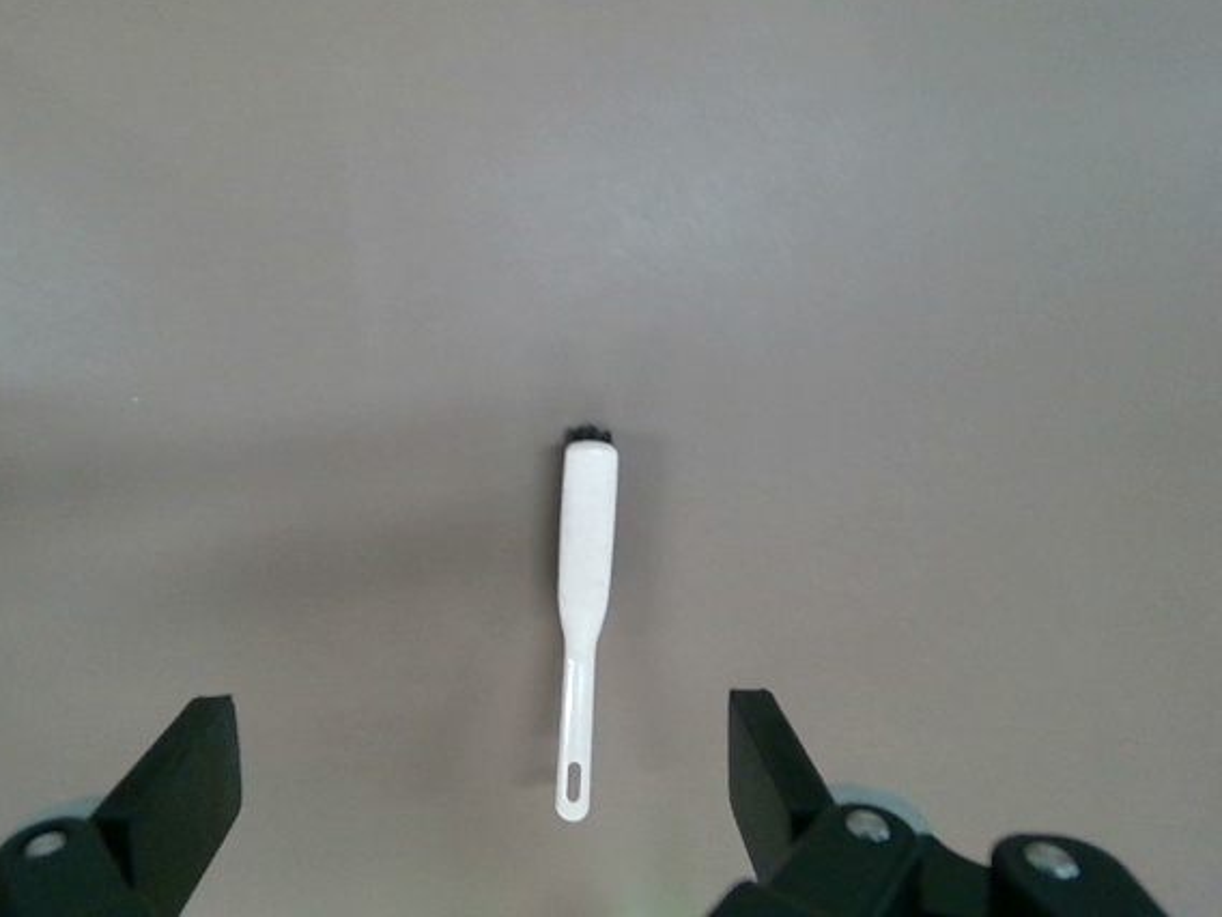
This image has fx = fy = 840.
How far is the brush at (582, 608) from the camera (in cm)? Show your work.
True size: about 29.8 cm
Edges: (570, 821), (592, 438)
Apparent size = sqrt((592 - 570)^2 + (821 - 438)^2) = 384 px
Depth = focal length * true size / apparent size = 840 * 29.8 / 384 = 65.2 cm
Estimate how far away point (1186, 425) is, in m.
0.654
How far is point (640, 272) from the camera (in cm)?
64.0
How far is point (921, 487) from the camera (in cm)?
66.3
